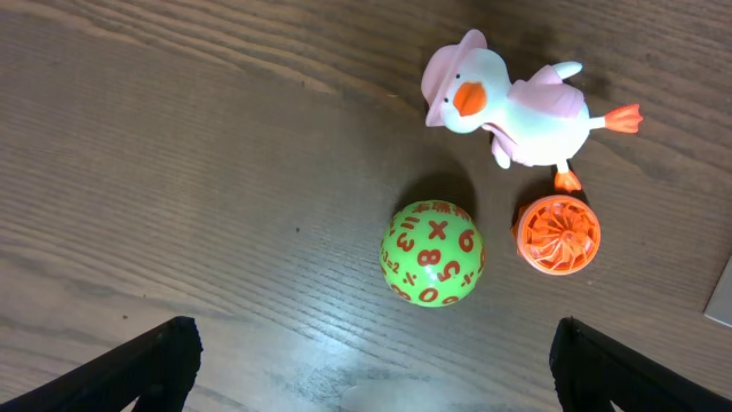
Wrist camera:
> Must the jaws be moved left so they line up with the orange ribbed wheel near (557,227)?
no
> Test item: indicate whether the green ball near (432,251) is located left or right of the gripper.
right
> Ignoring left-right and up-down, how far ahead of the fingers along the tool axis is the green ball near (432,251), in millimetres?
103
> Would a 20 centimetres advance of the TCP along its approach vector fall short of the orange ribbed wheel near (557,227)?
no
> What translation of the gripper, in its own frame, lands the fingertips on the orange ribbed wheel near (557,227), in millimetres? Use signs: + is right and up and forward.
(121, -44, 136)
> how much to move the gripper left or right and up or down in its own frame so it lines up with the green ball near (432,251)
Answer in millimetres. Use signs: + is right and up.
(36, -40)
